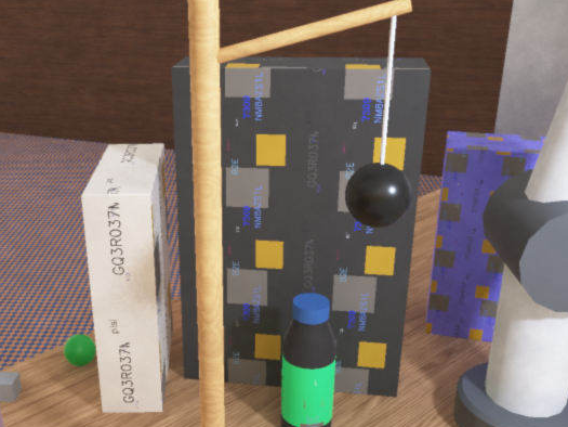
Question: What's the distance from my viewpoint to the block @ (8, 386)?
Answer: 63.0cm

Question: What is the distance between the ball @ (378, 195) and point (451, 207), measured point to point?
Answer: 34.7cm

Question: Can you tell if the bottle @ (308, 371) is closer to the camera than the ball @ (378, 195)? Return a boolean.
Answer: false

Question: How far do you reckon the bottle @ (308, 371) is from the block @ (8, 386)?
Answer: 28.7cm

